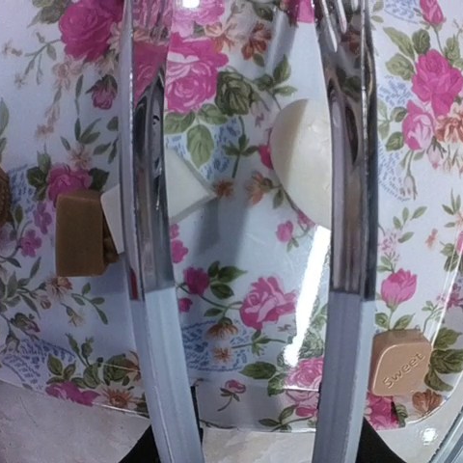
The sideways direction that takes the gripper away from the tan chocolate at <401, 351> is left.
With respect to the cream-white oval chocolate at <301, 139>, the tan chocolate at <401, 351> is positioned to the right in the frame.
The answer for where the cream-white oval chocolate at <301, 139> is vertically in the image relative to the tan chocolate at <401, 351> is up.
